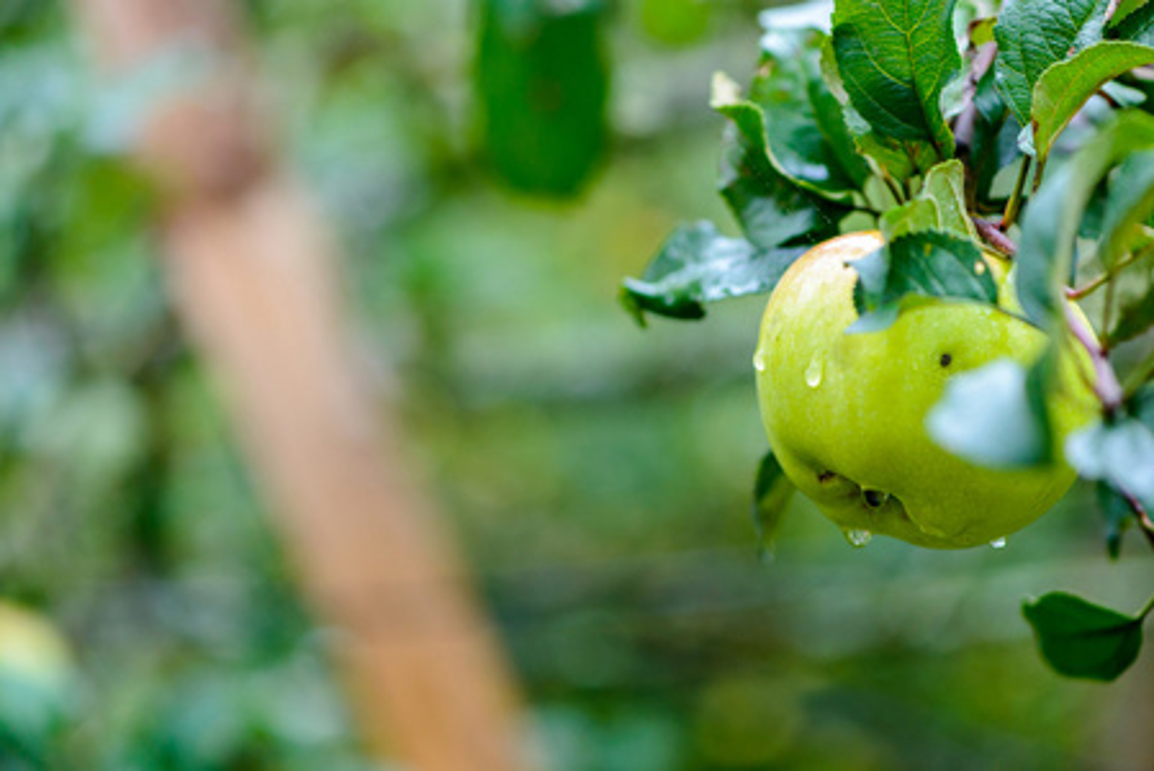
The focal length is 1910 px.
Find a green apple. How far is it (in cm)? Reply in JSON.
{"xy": [890, 402], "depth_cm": 40.4}
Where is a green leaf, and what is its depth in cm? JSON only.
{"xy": [702, 273], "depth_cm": 45.7}
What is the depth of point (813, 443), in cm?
41.9
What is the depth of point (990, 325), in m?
0.400
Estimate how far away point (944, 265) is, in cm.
37.7
